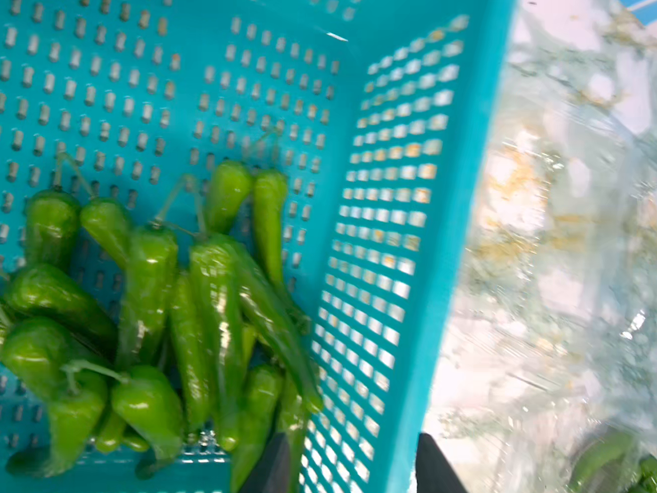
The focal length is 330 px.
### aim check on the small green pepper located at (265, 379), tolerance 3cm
No

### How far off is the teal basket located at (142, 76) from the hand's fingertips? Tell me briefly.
Approximately 20.7cm.

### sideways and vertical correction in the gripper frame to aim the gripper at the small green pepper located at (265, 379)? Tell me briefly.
Move 4.6cm to the left and 5.5cm down.

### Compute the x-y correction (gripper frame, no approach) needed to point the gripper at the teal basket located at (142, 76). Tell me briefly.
The gripper should go 11.3cm to the left and 9.2cm up.

